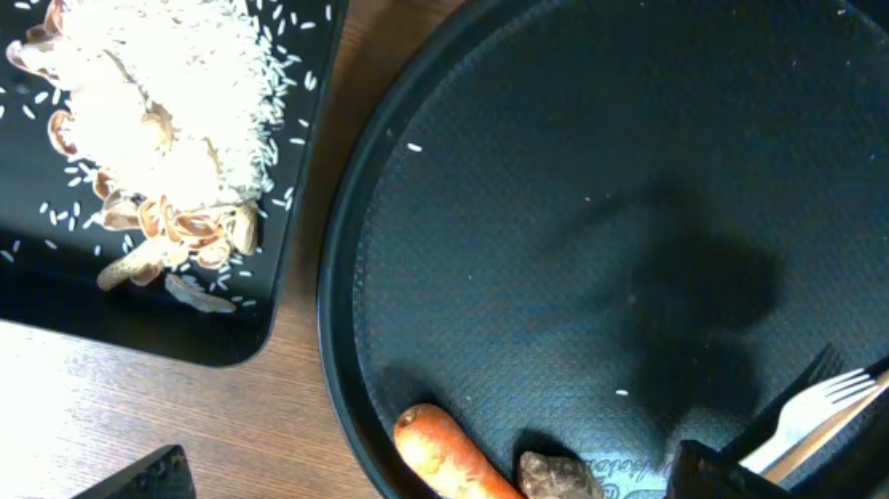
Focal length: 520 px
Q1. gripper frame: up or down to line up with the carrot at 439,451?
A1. Down.

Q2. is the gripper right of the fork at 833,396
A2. No.

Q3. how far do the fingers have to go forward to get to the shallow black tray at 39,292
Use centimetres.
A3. Roughly 14.3 centimetres.

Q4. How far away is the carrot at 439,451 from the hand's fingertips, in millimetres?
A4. Roughly 170 millimetres.

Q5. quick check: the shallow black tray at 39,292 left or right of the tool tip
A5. Left.

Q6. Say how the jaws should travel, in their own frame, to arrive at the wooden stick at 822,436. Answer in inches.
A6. 8.9 inches to the right, 5.4 inches down, 6.4 inches forward.

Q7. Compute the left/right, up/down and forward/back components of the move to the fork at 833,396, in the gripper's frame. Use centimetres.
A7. 23.3 centimetres to the right, 11.7 centimetres down, 17.1 centimetres forward.

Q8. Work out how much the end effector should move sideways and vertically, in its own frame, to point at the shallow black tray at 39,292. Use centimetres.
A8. 18.5 centimetres to the left, 3.5 centimetres down.

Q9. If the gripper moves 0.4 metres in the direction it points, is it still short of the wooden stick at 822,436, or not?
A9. No.

